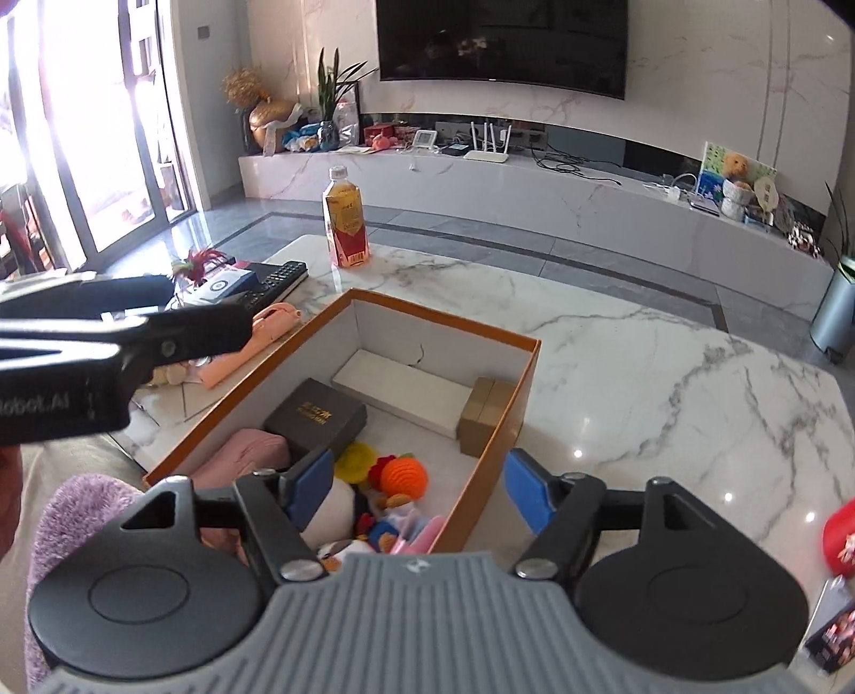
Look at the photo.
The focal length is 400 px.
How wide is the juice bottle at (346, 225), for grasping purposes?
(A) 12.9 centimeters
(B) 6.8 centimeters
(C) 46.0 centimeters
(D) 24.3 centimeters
B
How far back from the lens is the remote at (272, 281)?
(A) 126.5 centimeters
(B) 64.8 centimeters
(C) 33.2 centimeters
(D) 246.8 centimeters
B
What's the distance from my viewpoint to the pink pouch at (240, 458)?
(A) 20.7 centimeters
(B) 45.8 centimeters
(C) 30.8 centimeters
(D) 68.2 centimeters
C
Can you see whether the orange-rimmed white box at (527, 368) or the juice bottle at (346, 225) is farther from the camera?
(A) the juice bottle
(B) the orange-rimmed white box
A
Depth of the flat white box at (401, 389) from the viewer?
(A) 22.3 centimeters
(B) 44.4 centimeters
B
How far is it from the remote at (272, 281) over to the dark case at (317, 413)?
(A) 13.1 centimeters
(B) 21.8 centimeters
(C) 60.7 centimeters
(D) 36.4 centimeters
D
